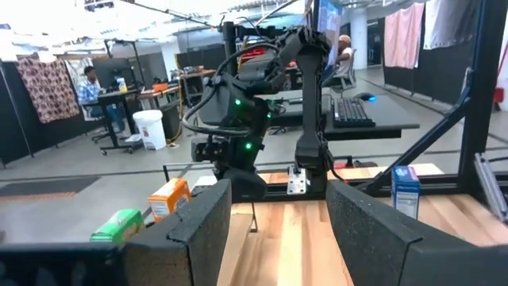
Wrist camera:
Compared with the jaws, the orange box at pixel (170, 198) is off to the left.
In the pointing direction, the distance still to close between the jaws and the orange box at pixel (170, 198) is 13.0 in.
